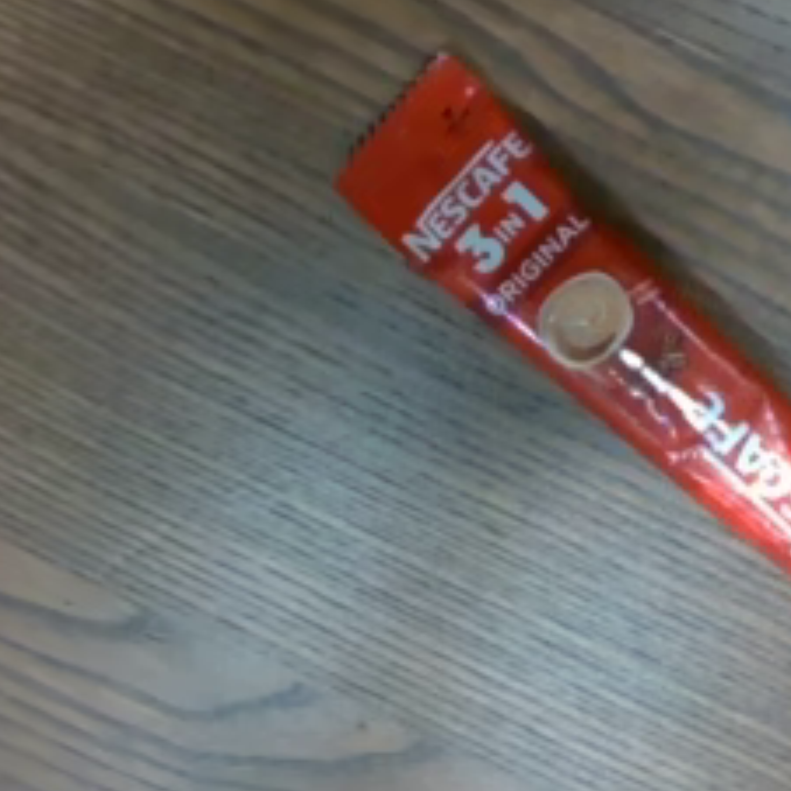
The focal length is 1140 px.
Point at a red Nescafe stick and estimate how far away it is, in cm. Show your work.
Location: (453, 187)
Edges: (625, 436), (723, 336)
Apparent size = sqrt((723 - 625)^2 + (436 - 336)^2) = 140 px
True size ≈ 2.7 cm
Depth = focal length * true size / apparent size = 1140 * 2.7 / 140 = 22.0 cm
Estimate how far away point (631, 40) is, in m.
0.207
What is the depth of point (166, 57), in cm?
21.6
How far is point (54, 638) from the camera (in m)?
0.256
